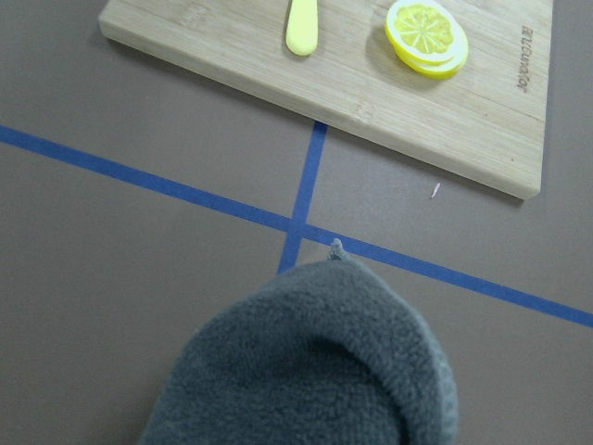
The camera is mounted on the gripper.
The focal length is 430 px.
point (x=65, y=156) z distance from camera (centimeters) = 26.4
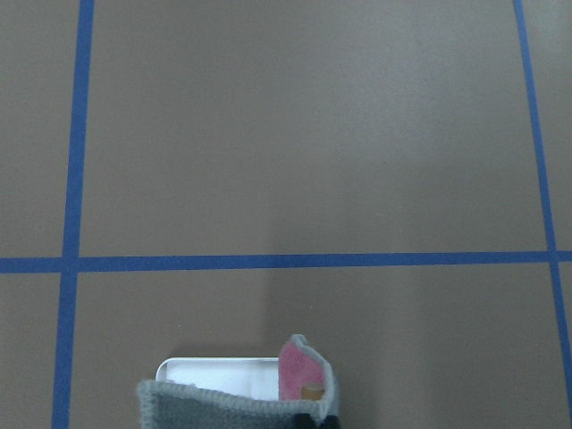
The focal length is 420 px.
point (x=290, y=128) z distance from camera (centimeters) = 33.5
